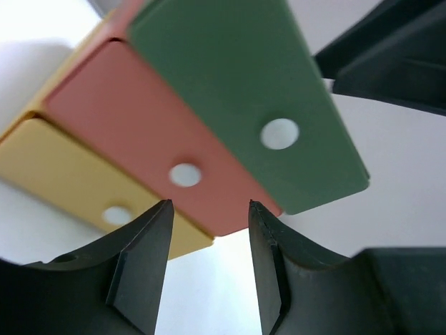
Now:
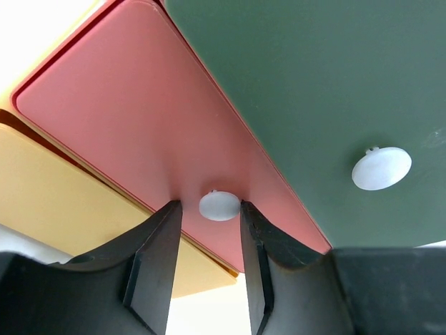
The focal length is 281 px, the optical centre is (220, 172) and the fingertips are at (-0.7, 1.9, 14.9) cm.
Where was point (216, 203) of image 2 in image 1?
[183, 173]
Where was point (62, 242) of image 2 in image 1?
[74, 209]
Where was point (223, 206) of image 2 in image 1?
[189, 175]
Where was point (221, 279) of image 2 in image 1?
[201, 242]
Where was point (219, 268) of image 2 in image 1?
[198, 232]
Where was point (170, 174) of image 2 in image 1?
[149, 151]
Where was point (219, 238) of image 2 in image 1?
[192, 203]
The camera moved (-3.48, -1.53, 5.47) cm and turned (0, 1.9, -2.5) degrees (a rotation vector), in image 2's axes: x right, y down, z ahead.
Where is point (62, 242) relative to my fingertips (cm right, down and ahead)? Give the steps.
In image 1: (74, 209)
Lens distortion: small
Corrected for the turn = (74, 209) rotated by (0, -1.9, 2.5) degrees = (60, 203)
Shift in y = 203 - 242 = -39 px
Pixels from centre = 203 - 172 = 31 px
Depth = (focal length * move down - pixels from centre * move ahead) / shift = (281 * (-1.53) - 31 * 5.47) / (-39) = (-429.93 - 169.57) / (-39) = -599.5 / (-39) = 15.4 cm
Right of the camera ~ -8.8 cm
Down from the camera ~ 3.9 cm
From the fingertips = (right, down, depth) - fingertips = (-8.8, 3.9, 15.4) - (-0.7, 1.9, 14.9) = (-8.1, 2.0, 0.5) cm
Would closing now pinch that exact spot? no
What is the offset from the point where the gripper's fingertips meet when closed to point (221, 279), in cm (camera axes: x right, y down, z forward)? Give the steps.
In image 1: (201, 242)
Lens distortion: small
Corrected for the turn = (201, 242) rotated by (0, -1.9, 2.5) degrees = (189, 241)
Shift in y = 241 - 279 = -38 px
Pixels from centre = 241 - 172 = 69 px
Depth = (focal length * move down - pixels from centre * move ahead) / shift = (281 * (-1.53) - 69 * 5.47) / (-38) = (-429.93 - 377.43) / (-38) = -807.36 / (-38) = 21.2 cm
Right of the camera = (x - centre x) * depth / focal length = (221 - 220) * 21.2 / 281 = 0.1 cm
Down from the camera = (y - centre y) * depth / focal length = (279 - 172) * 21.2 / 281 = 8.1 cm
From the fingertips = (right, down, depth) - fingertips = (0.1, 8.1, 21.2) - (-0.7, 1.9, 14.9) = (0.8, 6.2, 6.3) cm
Would closing now pinch that exact spot? no
